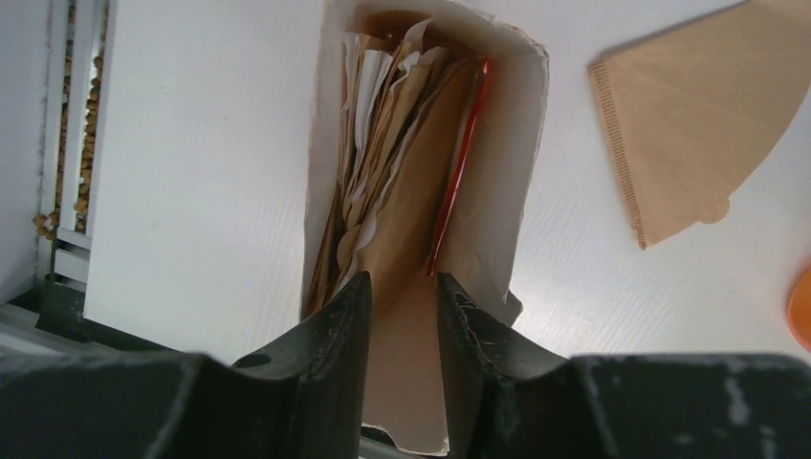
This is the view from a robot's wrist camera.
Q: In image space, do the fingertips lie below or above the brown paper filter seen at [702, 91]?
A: below
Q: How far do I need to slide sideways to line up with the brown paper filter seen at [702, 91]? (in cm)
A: right 15.7
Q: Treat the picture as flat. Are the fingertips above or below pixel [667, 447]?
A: above
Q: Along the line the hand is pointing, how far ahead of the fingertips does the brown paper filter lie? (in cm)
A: 11.1
